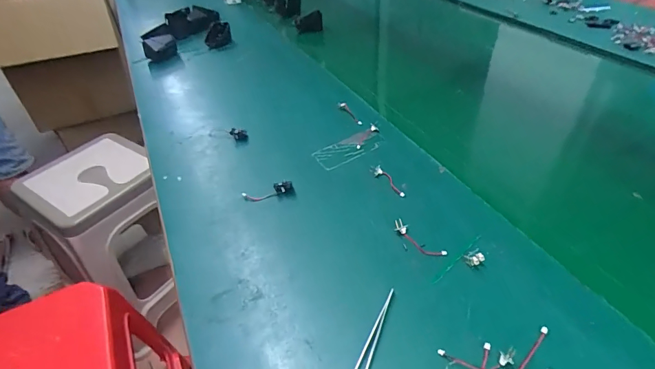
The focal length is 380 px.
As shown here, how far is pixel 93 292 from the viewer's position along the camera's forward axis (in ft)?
2.42

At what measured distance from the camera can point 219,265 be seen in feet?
1.33

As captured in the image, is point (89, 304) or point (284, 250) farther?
point (89, 304)

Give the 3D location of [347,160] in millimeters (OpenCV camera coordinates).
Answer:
(28, -34, 536)

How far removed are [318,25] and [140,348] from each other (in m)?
1.10

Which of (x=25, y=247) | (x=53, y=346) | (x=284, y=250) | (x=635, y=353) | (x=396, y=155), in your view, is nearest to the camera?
(x=635, y=353)

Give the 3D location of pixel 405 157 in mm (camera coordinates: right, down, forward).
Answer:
(106, -36, 522)

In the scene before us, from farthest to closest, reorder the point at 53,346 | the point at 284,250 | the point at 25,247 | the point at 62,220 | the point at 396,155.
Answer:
the point at 25,247, the point at 62,220, the point at 53,346, the point at 396,155, the point at 284,250

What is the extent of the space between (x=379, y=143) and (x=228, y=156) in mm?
225

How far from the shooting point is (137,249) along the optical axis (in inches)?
58.47

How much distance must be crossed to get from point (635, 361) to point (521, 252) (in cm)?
12.1

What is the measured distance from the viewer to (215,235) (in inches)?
17.14

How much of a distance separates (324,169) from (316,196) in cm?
5.5

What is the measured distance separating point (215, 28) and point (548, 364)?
104.4 cm

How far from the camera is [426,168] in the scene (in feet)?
1.65

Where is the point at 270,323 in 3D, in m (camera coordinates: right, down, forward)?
(-0.053, 0.129, 0.356)

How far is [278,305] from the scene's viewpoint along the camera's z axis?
371 mm

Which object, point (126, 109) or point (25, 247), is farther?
point (25, 247)

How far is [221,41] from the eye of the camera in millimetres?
1008

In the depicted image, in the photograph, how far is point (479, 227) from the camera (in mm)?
419

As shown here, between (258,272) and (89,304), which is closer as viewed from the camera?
(258,272)

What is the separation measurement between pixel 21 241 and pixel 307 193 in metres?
1.98

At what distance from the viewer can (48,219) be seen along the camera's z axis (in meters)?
1.04
